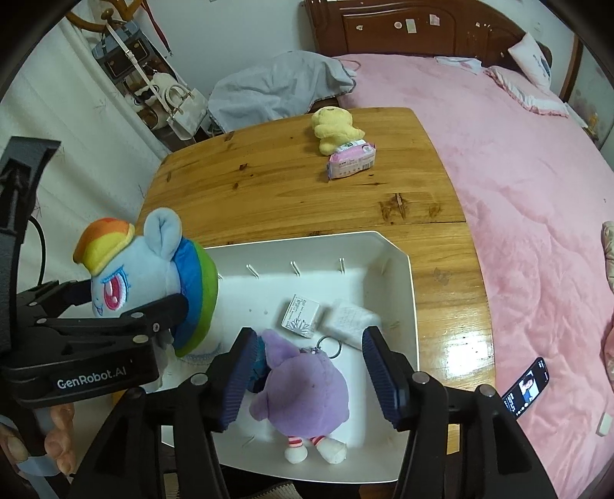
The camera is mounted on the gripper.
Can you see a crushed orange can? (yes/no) No.
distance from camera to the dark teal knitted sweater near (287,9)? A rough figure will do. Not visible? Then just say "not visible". not visible
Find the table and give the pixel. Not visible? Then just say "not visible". (466,351)
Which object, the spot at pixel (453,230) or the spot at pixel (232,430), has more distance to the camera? The spot at pixel (453,230).
